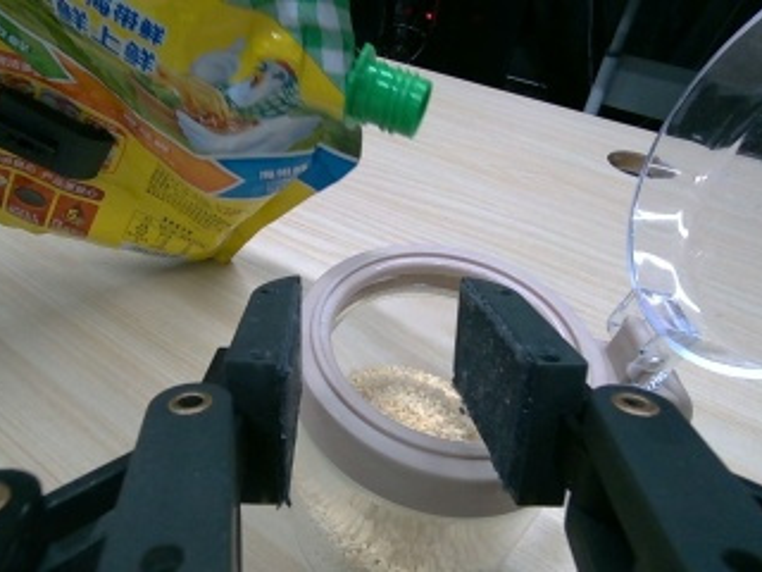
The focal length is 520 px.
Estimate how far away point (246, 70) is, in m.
0.16
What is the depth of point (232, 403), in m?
0.07
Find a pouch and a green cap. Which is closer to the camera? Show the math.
Pouch: pixel (153, 144), depth ≈ 20.3 cm
Green cap: pixel (391, 98), depth ≈ 16.8 cm
Depths: 16.8 < 20.3
Answer: green cap
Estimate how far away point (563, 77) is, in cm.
177.3
